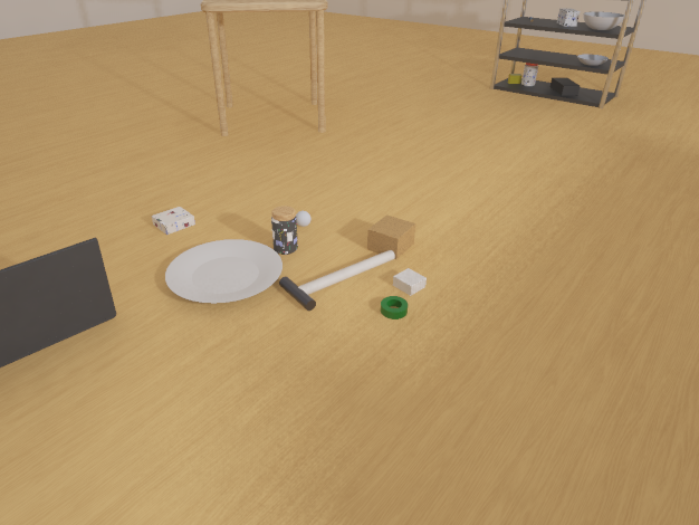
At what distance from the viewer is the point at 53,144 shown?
193.8 centimetres

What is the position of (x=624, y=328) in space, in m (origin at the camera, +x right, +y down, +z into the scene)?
(0.563, 0.136, 1.080)

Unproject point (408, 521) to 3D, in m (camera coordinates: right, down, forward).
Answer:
(0.082, 0.359, 0.718)

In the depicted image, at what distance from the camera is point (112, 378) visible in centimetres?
93.8

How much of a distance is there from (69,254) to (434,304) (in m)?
0.731

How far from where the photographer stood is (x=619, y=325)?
42.87 inches

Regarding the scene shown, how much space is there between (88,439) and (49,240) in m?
0.724

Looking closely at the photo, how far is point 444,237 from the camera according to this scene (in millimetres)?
1389

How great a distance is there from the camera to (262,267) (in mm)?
1241

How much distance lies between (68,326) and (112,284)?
0.189m

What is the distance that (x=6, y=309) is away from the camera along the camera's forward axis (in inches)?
35.71

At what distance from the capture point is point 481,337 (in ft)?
3.442

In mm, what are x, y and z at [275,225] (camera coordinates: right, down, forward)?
(-179, -90, 1260)

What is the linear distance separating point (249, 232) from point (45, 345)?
1.858 ft

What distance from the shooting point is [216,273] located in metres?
1.224

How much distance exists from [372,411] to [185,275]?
57.5 centimetres

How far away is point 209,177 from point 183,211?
0.989ft

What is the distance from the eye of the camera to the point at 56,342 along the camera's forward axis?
3.319ft
